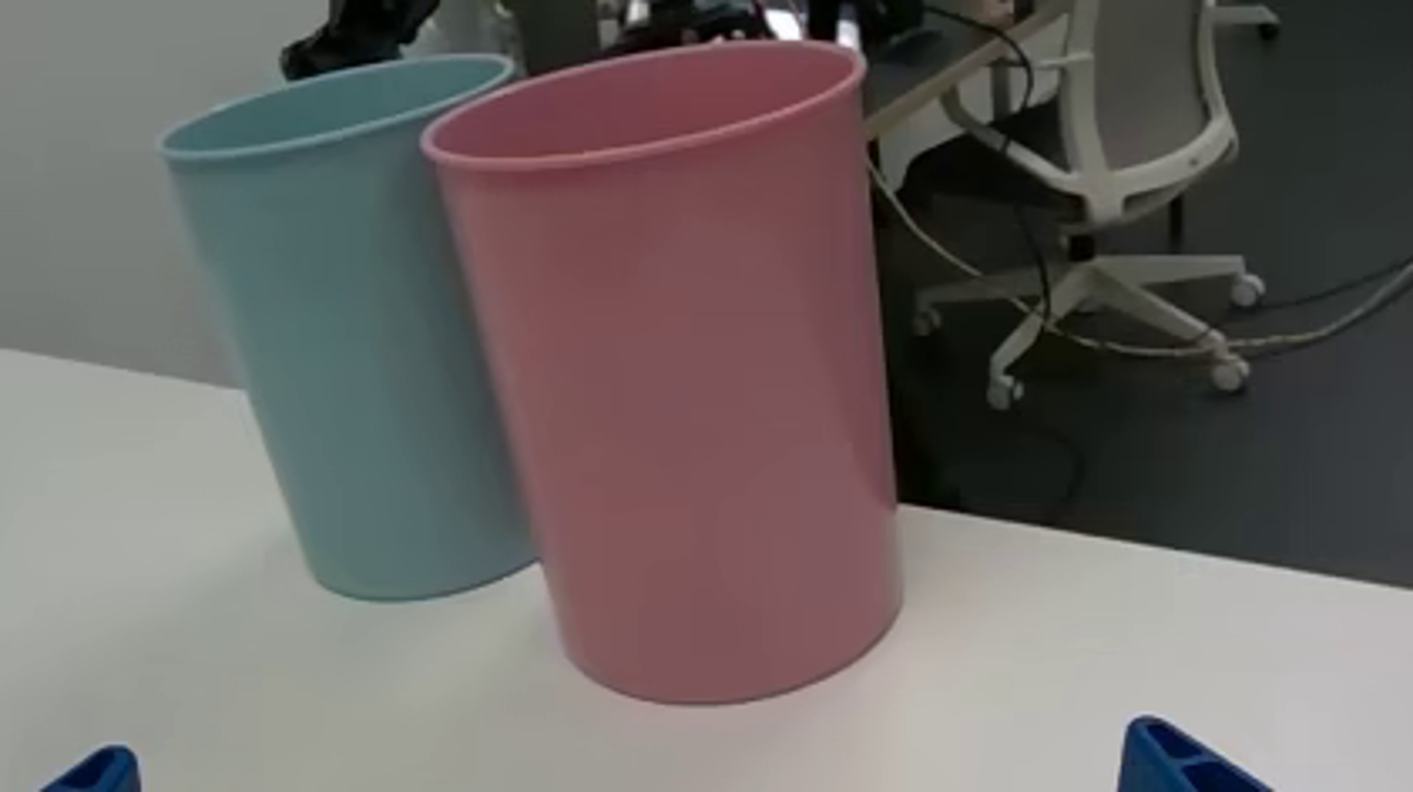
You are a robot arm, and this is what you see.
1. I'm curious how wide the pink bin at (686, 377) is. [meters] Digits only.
0.143
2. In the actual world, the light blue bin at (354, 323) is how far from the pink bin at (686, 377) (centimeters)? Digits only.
17.9
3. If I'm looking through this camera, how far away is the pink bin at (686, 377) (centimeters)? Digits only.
44.4
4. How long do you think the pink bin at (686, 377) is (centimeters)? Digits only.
26.7
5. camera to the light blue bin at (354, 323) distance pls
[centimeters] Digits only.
55.9
